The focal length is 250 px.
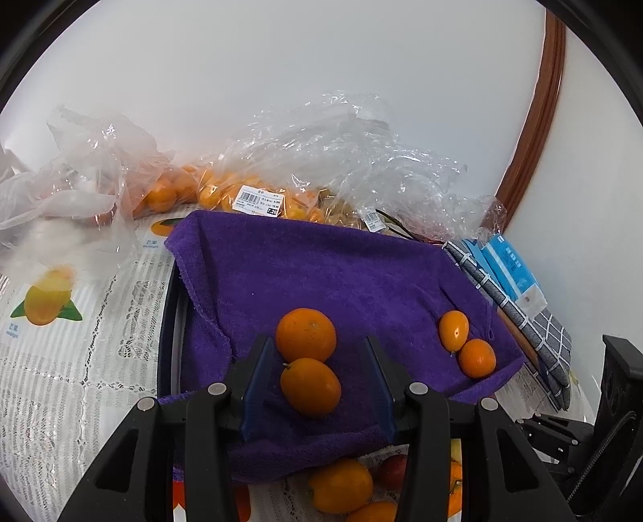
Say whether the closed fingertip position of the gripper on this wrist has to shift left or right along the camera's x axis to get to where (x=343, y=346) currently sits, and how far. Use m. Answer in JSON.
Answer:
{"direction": "right", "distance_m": 0.021}

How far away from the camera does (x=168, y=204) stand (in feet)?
0.824

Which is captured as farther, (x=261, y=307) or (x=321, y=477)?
(x=261, y=307)

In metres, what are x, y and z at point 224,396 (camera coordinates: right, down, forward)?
(-0.030, 0.038, 0.068)

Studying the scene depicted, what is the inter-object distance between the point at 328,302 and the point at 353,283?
0.047 meters

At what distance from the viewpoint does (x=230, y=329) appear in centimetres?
16.3

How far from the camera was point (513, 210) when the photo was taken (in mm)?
524

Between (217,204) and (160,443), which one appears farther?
(217,204)

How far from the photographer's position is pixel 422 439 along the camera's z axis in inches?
2.05

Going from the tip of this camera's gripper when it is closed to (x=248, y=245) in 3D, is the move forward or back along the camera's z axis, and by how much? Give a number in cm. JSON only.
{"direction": "forward", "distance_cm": 9.5}

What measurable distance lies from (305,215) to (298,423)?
9.19 inches

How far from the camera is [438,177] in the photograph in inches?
13.93

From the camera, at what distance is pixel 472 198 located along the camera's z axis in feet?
1.676

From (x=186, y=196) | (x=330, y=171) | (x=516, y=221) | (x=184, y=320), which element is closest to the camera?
(x=184, y=320)

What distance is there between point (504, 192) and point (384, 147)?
0.447 meters

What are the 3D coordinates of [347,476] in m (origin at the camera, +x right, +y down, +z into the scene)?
(0.014, 0.096, 0.090)

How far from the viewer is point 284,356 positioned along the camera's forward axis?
15.1 cm

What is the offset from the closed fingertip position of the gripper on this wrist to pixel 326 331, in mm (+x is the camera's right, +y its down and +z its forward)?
(6, -1, 25)

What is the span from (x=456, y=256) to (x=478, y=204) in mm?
334

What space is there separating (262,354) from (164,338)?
0.203 feet

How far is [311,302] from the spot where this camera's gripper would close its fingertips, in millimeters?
82

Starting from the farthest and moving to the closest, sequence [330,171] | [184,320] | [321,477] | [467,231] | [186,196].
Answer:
1. [467,231]
2. [330,171]
3. [186,196]
4. [184,320]
5. [321,477]

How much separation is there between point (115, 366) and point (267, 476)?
0.115 meters

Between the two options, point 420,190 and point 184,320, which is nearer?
point 184,320

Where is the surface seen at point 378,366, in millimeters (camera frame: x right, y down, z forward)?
(24, 34, 90)

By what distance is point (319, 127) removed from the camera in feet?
1.076

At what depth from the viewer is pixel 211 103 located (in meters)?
0.265
